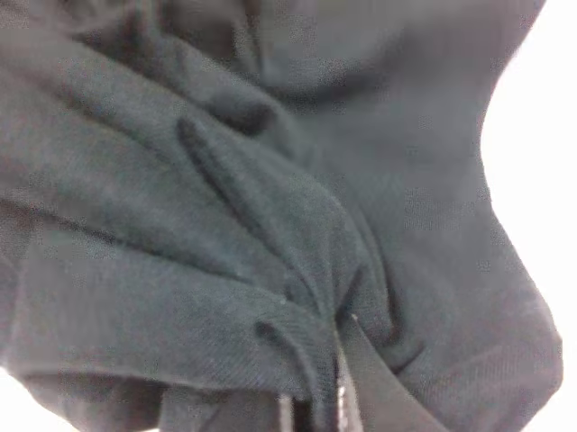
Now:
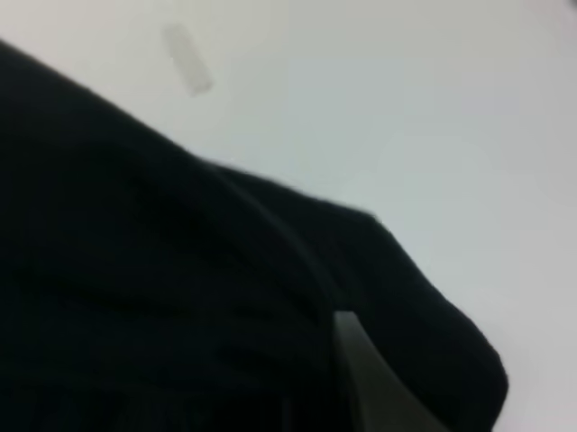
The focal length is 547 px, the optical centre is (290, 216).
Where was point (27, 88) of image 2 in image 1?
out of view
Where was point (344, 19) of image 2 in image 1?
out of view
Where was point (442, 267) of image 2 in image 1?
out of view
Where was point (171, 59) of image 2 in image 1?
out of view
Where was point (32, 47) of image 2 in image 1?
out of view
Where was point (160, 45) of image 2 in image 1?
out of view
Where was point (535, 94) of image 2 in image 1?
out of view
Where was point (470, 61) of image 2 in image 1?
out of view
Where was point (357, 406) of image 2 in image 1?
on the gripper
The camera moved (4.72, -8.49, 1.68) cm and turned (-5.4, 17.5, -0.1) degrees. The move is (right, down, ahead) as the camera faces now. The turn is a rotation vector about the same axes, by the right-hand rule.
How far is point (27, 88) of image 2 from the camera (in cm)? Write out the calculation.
Match in image 1: out of view, so can't triangulate
Depth ≈ 22.8 cm
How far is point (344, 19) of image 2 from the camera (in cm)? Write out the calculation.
Match in image 1: out of view, so can't triangulate
Depth ≈ 28.2 cm
